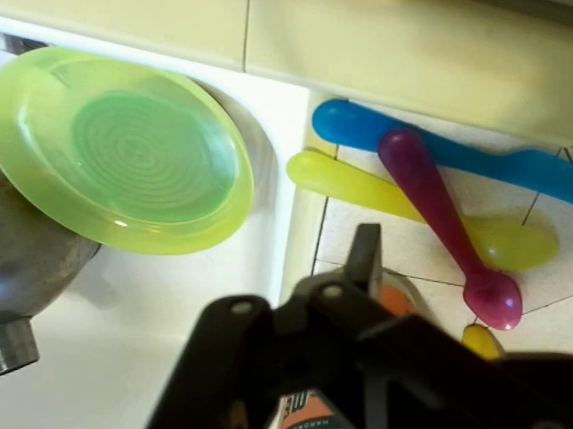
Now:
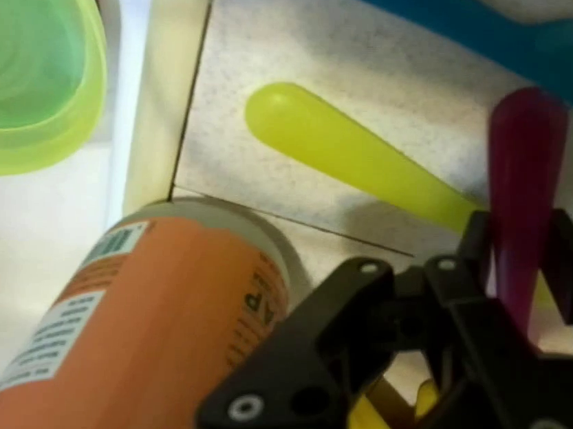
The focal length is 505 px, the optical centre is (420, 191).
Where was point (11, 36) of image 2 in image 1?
[191, 165]
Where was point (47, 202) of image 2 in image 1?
[204, 263]
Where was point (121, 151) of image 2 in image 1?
[281, 241]
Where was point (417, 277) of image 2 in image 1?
on the gripper
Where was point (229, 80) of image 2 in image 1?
[344, 203]
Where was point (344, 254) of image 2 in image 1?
[417, 288]
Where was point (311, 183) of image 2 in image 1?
[393, 250]
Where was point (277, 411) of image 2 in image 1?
on the gripper
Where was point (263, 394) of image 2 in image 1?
on the gripper
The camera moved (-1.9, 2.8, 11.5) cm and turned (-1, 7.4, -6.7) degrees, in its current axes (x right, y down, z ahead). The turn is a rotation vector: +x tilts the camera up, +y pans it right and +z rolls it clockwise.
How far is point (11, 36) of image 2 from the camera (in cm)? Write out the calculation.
Same point in image 1: (191, 165)
Lens distortion: small
With the camera's turn undone = (191, 165) rotated by (1, -7.4, 6.7) degrees = (112, 122)
Disparity in x = 112 − 11 = 101 px
Pixels from centre = 112 − 420 = -308 px
Depth = (focal length × move right − pixels from centre × move ahead) ÷ disparity = (505 × (-1.9) − (-308) × 11.5) ÷ 101 = (-959.5 − (-3542)) ÷ 101 = 2582.5 ÷ 101 = 25.6 cm
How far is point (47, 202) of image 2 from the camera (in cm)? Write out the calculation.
Same point in image 1: (204, 263)
Lens distortion: small
With the camera's turn undone = (204, 263) rotated by (1, -7.4, 6.7) degrees = (115, 227)
Disparity in x = 115 − 47 = 68 px
Pixels from centre = 115 − 420 = -305 px
Depth = (focal length × move right − pixels from centre × move ahead) ÷ disparity = (505 × (-1.9) − (-305) × 11.5) ÷ 68 = (-959.5 − (-3507.5)) ÷ 68 = 2548 ÷ 68 = 37.5 cm
